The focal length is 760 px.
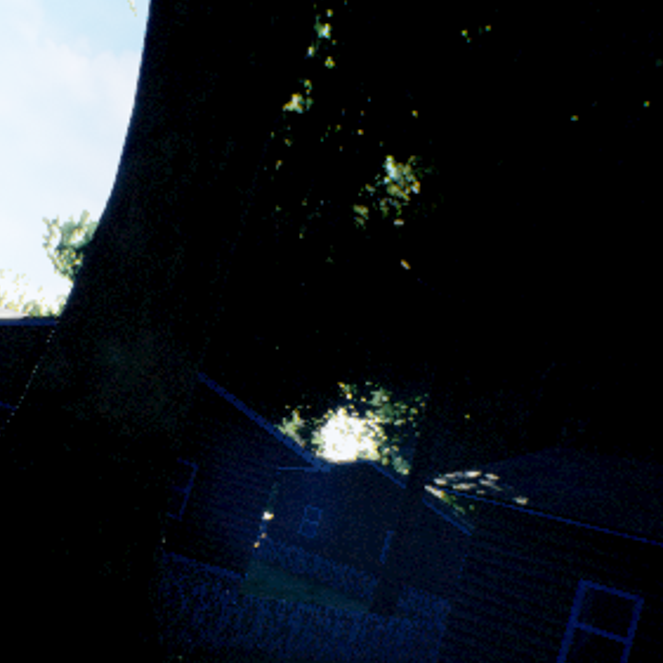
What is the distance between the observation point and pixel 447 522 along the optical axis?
3588cm

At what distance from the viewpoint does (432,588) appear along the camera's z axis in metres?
35.0

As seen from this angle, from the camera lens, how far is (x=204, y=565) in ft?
63.1

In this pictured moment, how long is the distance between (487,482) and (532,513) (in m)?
1.55

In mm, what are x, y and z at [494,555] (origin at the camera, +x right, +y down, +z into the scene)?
(3037, 4439, 14862)

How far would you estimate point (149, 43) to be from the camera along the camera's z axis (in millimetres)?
11997

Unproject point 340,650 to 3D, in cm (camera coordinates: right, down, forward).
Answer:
(19, 762, 1731)

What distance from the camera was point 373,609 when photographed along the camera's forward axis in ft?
67.1

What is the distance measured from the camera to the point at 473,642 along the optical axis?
47.3 feet

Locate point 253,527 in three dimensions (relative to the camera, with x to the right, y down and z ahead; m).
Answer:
(-2.15, 5.40, 19.83)

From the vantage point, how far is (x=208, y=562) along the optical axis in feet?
63.6

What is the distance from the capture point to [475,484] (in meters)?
14.7

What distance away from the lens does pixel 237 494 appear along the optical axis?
19900 mm
